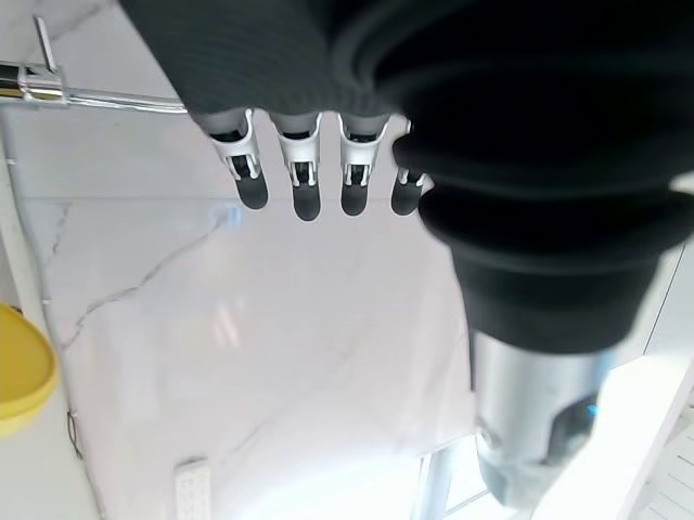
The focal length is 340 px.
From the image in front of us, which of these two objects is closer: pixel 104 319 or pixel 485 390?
pixel 485 390

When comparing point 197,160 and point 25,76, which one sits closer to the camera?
point 25,76

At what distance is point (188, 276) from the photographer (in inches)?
24.43

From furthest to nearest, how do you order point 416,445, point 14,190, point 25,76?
point 416,445, point 14,190, point 25,76

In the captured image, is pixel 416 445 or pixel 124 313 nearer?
pixel 124 313

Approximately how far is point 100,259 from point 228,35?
61.7cm

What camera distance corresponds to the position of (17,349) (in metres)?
0.299

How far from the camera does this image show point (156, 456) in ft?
2.298

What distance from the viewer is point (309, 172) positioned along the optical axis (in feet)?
0.479

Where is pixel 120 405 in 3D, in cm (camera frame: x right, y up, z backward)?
(-43.7, -23.9, -63.6)

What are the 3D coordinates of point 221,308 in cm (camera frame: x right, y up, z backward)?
(-26.1, -5.9, -66.8)

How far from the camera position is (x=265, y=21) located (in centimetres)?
6.3

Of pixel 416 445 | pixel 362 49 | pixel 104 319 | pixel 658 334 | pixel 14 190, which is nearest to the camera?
pixel 362 49

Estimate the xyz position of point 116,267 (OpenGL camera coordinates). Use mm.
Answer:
(-394, 19, -563)

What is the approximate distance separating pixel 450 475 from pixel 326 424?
0.693 metres

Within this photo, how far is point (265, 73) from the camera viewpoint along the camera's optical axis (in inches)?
3.02

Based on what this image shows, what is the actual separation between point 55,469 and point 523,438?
0.728 meters

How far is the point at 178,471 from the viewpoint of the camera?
2.407 feet

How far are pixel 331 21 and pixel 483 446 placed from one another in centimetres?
10.5

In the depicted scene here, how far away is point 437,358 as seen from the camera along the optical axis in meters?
1.035

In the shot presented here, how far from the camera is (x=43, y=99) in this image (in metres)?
0.363

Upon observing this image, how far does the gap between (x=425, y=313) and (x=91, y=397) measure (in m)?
0.759

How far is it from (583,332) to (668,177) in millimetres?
30
